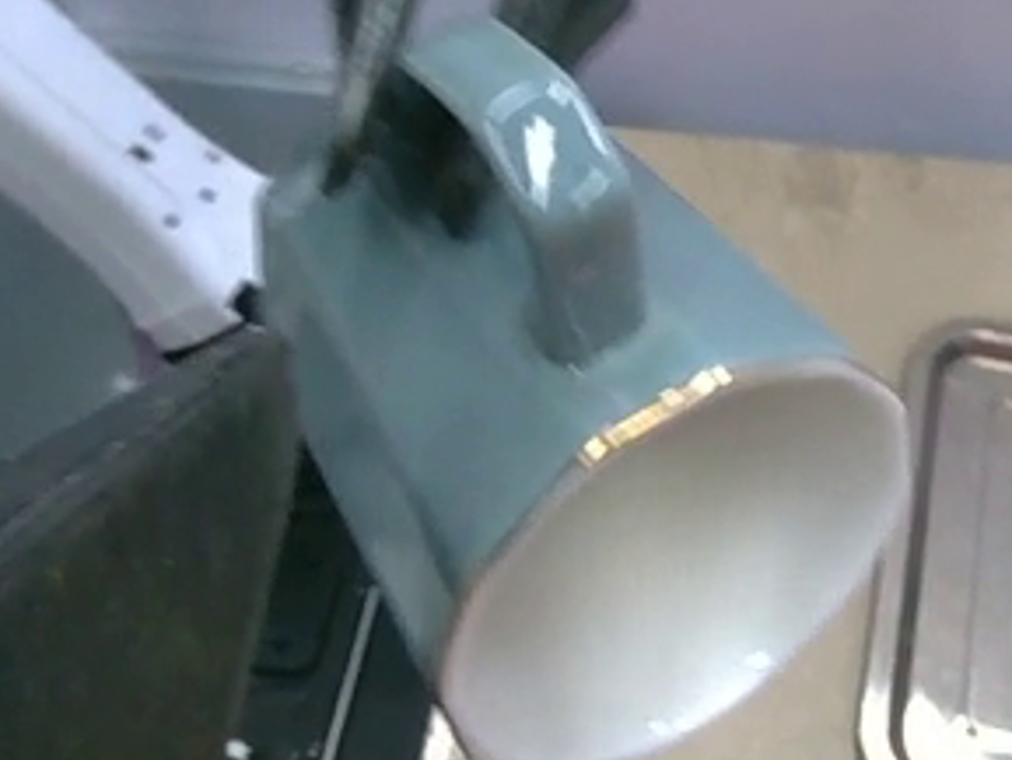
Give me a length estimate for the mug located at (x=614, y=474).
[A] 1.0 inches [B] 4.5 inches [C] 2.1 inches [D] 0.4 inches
B

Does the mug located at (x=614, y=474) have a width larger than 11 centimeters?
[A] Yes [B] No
B

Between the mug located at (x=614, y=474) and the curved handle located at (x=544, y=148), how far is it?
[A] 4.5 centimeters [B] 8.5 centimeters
A

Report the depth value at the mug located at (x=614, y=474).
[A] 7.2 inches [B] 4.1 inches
A

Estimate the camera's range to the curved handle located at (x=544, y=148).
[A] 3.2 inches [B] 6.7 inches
B

